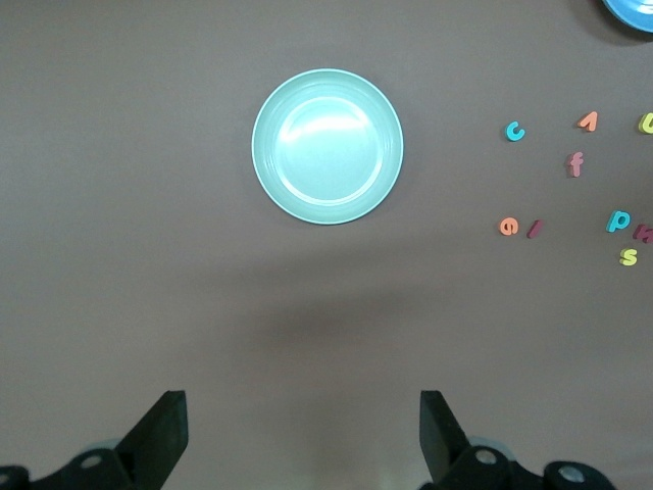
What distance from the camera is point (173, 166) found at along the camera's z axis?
53.7 cm

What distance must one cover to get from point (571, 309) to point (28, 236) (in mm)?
798

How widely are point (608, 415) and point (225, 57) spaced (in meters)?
0.786

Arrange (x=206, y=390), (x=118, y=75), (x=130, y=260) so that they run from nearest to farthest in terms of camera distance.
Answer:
1. (x=118, y=75)
2. (x=130, y=260)
3. (x=206, y=390)

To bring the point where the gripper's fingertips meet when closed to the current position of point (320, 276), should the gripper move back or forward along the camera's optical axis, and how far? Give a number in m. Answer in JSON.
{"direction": "forward", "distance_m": 0.408}

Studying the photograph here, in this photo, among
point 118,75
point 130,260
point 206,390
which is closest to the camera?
point 118,75

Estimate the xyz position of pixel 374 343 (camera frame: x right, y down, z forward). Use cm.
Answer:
(6.8, 14.1, 59.4)

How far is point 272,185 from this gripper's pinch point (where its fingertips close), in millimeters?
400

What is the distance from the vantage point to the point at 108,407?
60.5 centimetres

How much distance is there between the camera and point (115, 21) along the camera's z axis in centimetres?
50.0

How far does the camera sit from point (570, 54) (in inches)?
20.50

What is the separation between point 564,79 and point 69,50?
2.139 ft

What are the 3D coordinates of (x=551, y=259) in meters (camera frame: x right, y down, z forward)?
(0.325, 0.015, 0.575)

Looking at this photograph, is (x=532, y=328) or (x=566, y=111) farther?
(x=532, y=328)

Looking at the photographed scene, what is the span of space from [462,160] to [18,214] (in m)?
0.621

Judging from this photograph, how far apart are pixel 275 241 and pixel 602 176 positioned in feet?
1.544

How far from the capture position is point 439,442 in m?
0.122

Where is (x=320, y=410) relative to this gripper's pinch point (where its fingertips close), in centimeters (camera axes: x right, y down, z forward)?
(-0.3, 18.9, 44.9)

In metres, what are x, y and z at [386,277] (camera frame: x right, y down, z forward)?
(0.082, 0.040, 0.574)

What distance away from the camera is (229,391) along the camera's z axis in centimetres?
60.4

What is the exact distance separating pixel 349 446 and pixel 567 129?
1.873 ft

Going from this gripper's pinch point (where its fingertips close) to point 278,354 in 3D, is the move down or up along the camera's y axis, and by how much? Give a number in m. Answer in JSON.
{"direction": "down", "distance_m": 0.096}

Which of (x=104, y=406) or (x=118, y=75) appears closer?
(x=118, y=75)

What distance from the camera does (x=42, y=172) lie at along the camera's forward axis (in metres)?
0.534

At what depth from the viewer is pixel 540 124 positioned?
1.764 ft

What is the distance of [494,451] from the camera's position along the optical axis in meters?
0.105
